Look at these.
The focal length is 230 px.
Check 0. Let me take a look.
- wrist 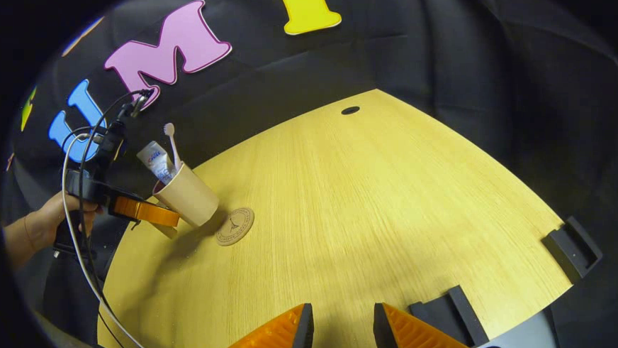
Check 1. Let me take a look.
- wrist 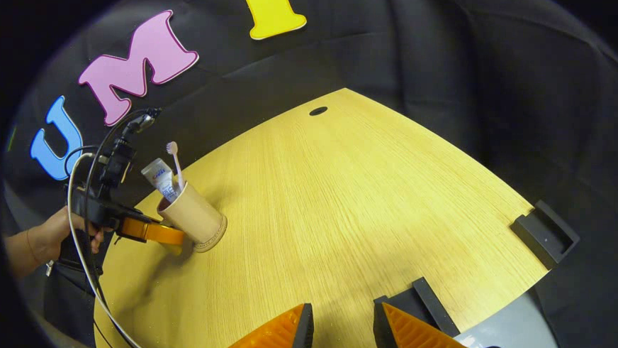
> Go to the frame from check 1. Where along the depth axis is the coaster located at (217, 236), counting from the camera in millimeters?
342 millimeters
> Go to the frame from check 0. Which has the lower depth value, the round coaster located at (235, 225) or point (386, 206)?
Point (386, 206)
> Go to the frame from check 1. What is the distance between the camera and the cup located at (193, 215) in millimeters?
318 millimeters
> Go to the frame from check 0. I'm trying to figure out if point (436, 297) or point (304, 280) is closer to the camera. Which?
Point (436, 297)
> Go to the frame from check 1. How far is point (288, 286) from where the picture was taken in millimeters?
218 millimeters
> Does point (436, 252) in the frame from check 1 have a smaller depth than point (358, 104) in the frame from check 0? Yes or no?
Yes
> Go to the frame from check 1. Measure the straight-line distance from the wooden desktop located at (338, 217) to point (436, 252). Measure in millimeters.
128 millimeters
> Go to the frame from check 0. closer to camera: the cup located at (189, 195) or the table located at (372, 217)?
The table
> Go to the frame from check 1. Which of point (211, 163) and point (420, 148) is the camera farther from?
Point (211, 163)
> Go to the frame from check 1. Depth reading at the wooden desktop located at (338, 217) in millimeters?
271 millimeters
